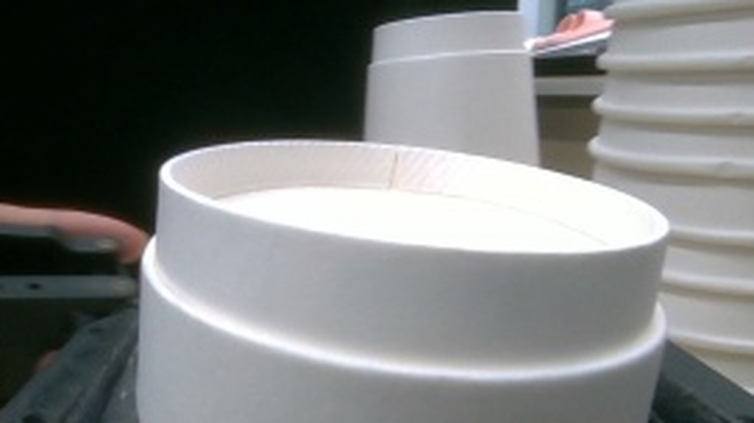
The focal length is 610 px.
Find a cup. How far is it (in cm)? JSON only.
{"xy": [396, 390], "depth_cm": 5.4}
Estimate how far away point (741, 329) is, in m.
0.166
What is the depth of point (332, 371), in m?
0.054
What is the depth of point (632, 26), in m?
0.176
